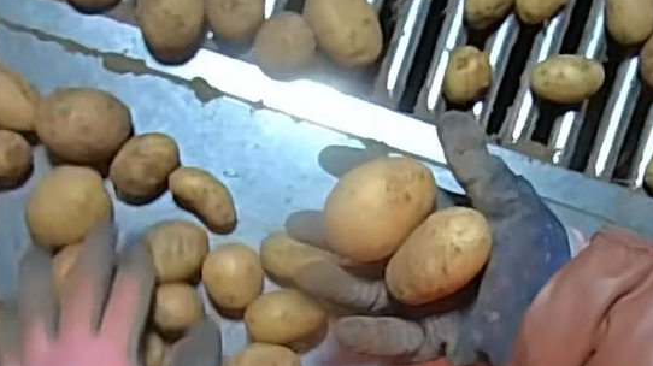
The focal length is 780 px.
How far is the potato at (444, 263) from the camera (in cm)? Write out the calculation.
Edges: (394, 301), (483, 217)
Actual span ≈ 6.1 cm
Apparent span = √((483 - 394)² + (301 - 217)²) = 122 px
Depth = focal length · actual span / apparent span = 780 · 6.1 / 122 = 39.0 cm
